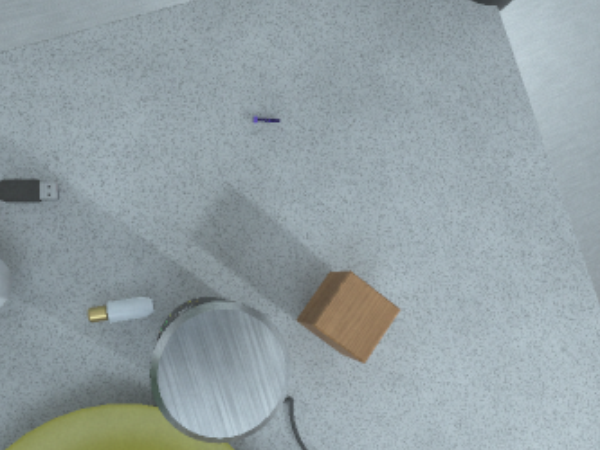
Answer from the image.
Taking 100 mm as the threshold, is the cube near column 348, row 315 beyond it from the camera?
Yes

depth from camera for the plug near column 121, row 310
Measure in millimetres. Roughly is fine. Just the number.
306

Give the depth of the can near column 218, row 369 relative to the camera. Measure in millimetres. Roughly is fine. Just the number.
228

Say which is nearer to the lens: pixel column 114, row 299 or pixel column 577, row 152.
pixel column 114, row 299

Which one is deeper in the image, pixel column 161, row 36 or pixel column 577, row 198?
pixel column 577, row 198

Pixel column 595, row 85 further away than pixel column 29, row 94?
Yes

